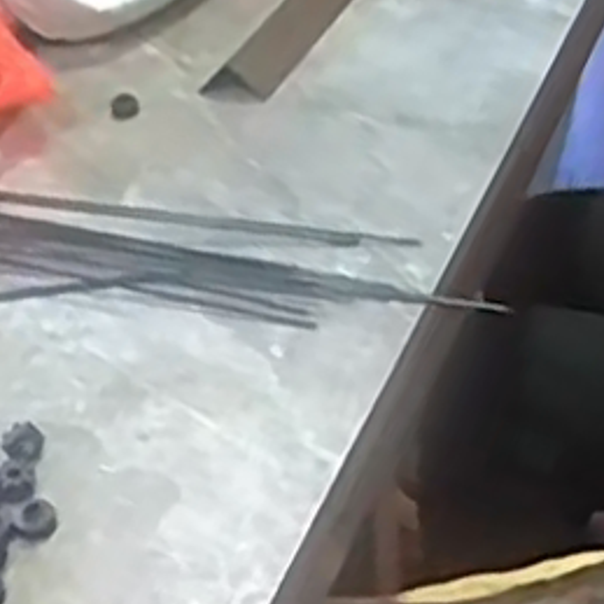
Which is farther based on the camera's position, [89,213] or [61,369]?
[89,213]

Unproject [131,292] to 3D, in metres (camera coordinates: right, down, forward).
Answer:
(-0.094, -0.005, 0.719)

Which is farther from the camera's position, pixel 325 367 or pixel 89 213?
pixel 89 213

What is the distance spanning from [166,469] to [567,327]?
0.385 metres

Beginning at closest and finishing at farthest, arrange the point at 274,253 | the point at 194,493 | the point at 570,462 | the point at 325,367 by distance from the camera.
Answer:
1. the point at 194,493
2. the point at 325,367
3. the point at 274,253
4. the point at 570,462

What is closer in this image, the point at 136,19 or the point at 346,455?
the point at 346,455

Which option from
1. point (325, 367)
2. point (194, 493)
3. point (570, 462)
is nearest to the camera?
point (194, 493)

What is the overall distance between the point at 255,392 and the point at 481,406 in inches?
10.57

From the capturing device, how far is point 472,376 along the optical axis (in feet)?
2.855

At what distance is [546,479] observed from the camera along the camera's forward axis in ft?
3.017

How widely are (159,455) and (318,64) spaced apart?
39.0cm

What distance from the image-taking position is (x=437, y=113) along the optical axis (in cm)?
84.7

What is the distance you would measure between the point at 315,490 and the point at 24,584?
134mm

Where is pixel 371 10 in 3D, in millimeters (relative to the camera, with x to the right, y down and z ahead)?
(51, -213, 965)

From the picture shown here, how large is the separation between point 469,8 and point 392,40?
0.224 ft

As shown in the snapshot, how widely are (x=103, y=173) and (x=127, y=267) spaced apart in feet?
0.465

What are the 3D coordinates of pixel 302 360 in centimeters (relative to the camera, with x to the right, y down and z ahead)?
(0.0, 3.0, 67.0)

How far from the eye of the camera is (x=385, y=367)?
65.9cm

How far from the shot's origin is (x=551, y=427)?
0.876m

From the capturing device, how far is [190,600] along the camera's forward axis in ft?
1.806

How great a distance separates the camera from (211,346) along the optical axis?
68.1cm

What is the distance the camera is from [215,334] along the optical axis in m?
0.686

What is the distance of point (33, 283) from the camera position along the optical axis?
736 millimetres
